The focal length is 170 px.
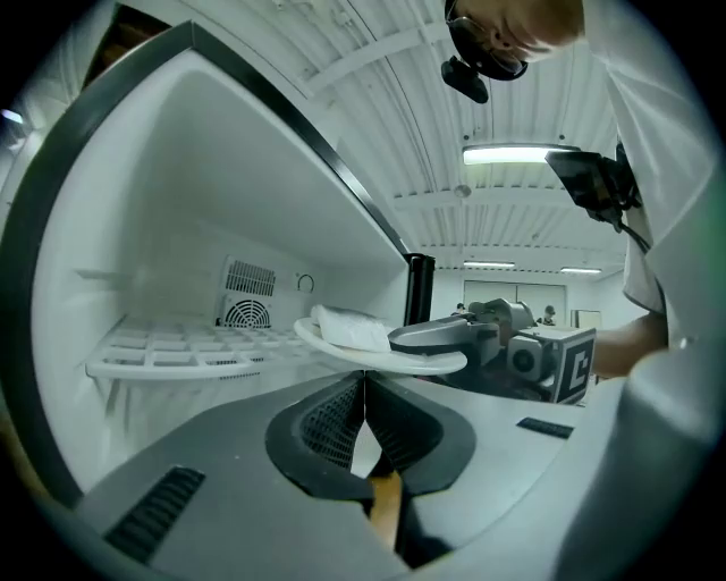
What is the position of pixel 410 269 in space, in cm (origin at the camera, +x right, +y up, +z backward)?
(10.2, 4.0, -37.5)

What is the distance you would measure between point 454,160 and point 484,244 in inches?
113.76

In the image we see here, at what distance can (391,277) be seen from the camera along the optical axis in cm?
37.6

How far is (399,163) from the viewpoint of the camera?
211.6 cm

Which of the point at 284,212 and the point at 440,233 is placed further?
the point at 440,233

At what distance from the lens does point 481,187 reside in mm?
2151

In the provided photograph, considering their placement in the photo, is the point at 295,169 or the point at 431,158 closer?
the point at 295,169

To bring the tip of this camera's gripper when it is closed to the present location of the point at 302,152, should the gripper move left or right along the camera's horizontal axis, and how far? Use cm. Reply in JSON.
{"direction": "left", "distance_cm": 6.7}

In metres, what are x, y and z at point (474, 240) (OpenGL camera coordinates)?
(2.776, 1.197, -3.797)

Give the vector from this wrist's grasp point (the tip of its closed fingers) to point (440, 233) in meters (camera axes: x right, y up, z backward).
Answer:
(1.848, 1.377, -3.753)

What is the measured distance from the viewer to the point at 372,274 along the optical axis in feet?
1.288

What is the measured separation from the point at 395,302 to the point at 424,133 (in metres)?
2.288

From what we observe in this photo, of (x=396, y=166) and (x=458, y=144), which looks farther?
(x=396, y=166)

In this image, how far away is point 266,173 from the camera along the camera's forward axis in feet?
0.474

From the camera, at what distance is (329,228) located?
258mm

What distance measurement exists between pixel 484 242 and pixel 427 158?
298.7 centimetres

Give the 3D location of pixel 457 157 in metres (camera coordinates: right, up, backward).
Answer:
(1.223, 1.713, -1.759)

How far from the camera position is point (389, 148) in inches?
73.39

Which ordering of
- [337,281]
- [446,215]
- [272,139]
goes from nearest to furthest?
[272,139] < [337,281] < [446,215]

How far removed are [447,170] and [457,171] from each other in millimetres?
151

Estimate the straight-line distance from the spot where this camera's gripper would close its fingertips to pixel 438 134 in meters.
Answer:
2.478

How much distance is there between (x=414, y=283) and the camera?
0.371 metres

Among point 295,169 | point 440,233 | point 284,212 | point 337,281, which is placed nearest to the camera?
point 295,169

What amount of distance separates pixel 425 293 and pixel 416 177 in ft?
8.796

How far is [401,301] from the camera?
0.360 m

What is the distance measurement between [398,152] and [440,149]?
550 mm
